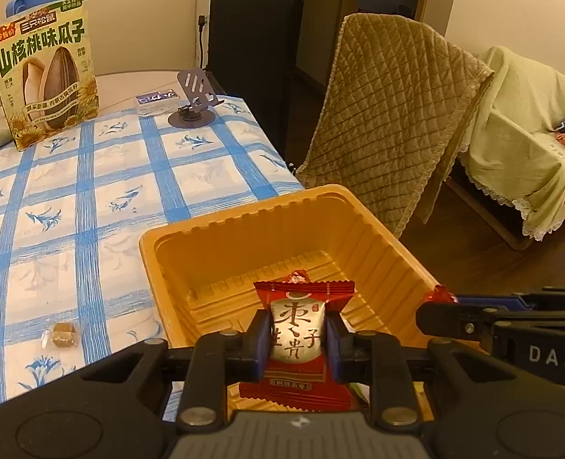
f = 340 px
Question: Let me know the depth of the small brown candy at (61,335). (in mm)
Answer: About 256 millimeters.

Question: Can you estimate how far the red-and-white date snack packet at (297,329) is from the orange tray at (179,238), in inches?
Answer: About 7.2 inches.

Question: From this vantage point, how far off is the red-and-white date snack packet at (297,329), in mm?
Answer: About 137 millimeters.

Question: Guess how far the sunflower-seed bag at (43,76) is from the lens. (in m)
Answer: Roughly 0.454 meters from the viewpoint.

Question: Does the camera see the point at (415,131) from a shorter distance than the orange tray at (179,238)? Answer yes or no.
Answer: no

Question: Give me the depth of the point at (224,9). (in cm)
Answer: It's about 84.7 centimeters away.

